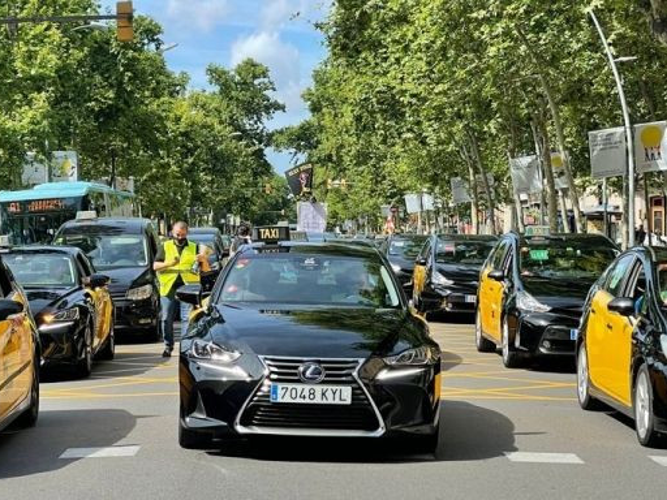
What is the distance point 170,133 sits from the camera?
62211 millimetres

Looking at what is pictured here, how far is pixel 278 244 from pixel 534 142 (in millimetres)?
39804

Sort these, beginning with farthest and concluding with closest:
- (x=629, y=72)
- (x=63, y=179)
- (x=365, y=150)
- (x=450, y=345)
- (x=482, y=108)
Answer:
(x=365, y=150) → (x=63, y=179) → (x=482, y=108) → (x=629, y=72) → (x=450, y=345)

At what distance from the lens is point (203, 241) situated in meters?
36.4

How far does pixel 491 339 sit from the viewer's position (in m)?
17.8

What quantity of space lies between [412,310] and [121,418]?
8.71ft

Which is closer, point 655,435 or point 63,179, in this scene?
point 655,435

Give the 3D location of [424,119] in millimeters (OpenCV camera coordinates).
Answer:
(2921, -4225, 43593)

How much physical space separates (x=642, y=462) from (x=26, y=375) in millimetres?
4532

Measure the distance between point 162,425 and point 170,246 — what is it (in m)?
6.68

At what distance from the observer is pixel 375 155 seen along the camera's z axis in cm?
6665

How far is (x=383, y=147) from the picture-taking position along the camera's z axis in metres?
57.3

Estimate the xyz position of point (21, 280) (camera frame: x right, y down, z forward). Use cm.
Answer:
(-377, 37, 1626)

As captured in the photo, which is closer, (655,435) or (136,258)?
(655,435)

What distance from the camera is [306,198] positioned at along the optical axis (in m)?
42.2

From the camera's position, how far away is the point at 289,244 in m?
11.0

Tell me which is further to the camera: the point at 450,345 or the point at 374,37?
the point at 374,37

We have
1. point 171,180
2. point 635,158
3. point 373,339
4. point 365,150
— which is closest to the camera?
point 373,339

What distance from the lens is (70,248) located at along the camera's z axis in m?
17.0

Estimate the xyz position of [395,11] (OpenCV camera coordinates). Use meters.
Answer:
(1.89, -7.30, 41.27)

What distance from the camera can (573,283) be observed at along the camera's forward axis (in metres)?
16.5

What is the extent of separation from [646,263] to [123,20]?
15994 millimetres

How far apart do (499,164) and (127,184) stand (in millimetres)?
17890
